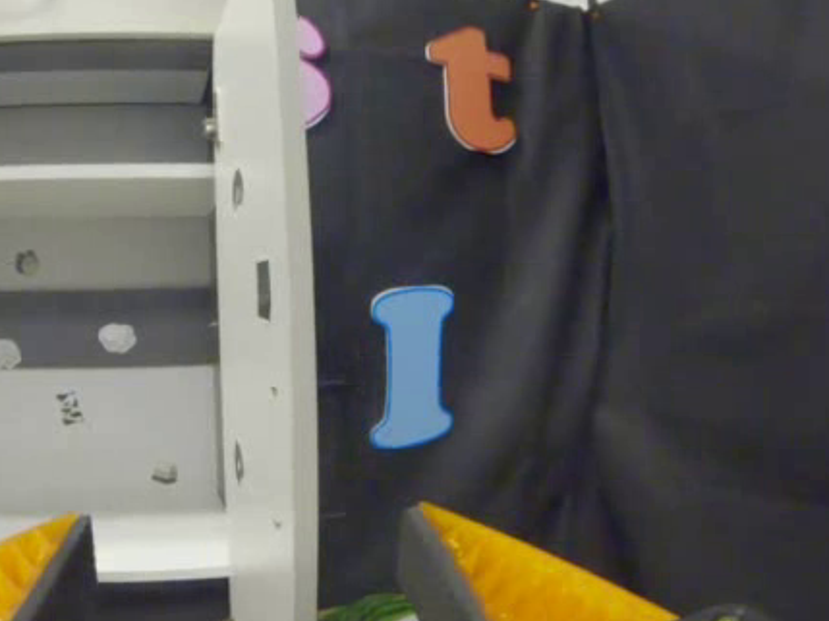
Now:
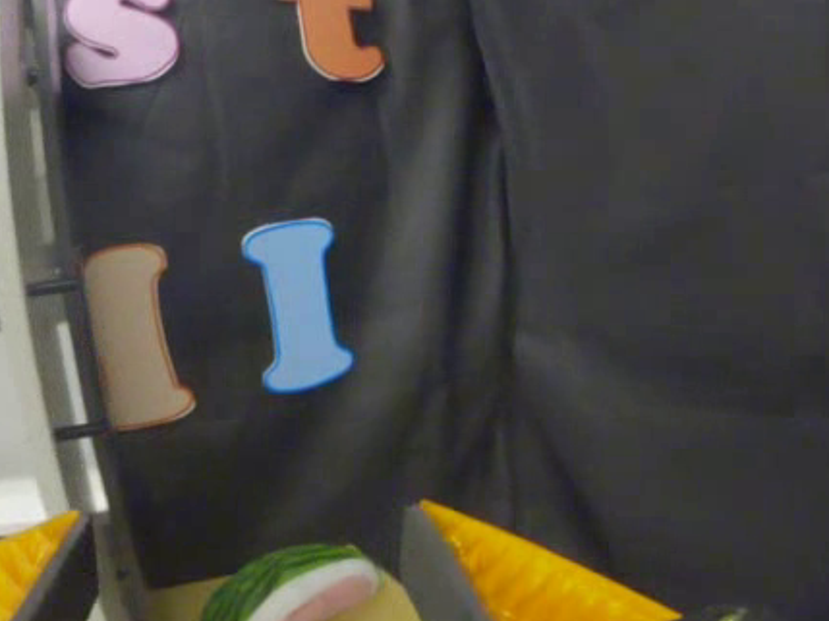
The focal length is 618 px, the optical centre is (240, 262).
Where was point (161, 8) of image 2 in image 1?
[316, 57]
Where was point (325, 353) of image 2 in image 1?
[429, 414]
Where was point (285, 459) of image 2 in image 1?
[378, 511]
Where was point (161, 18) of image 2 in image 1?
[316, 67]
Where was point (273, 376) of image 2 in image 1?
[380, 432]
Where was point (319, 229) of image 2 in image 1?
[442, 296]
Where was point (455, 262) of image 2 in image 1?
[556, 336]
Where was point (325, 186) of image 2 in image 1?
[451, 254]
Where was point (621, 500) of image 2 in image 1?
[671, 572]
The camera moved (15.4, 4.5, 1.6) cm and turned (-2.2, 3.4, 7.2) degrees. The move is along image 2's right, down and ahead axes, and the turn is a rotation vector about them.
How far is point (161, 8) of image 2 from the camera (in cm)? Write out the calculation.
In image 1: (316, 57)
Lens distortion: too large to triangulate
Estimated depth ≈ 98.2 cm
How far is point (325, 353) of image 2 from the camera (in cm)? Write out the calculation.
In image 1: (429, 414)
Lens distortion: too large to triangulate
Estimated depth ≈ 101.6 cm
